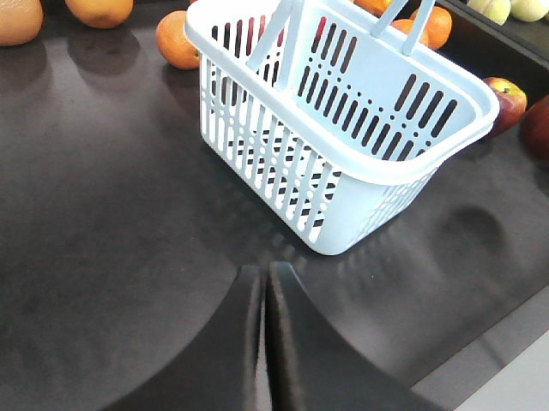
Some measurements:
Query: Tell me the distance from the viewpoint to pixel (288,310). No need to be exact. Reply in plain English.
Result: Pixel (288,310) sits 89 millimeters from the camera.
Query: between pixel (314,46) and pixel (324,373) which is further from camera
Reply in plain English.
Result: Of pixel (314,46) and pixel (324,373), the more distant from the viewpoint is pixel (314,46).
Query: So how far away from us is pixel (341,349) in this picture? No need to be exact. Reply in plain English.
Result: The estimated depth of pixel (341,349) from the camera is 76 millimeters.
